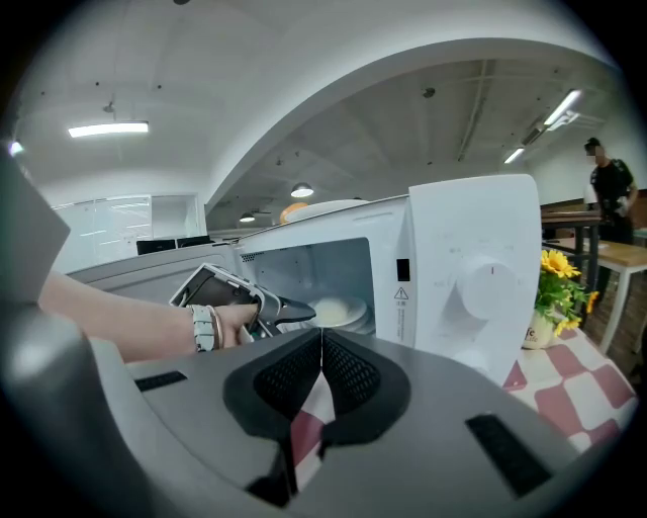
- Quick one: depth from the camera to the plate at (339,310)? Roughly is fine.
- 0.3 m
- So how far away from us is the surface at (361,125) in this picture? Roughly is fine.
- 2.4 m
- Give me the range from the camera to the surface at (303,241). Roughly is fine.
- 0.2 m
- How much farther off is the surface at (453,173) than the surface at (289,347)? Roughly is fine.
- 3.3 m
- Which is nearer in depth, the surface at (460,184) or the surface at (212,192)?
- The surface at (460,184)
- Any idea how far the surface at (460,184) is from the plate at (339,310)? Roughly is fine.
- 0.3 m
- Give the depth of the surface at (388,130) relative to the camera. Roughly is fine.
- 2.5 m
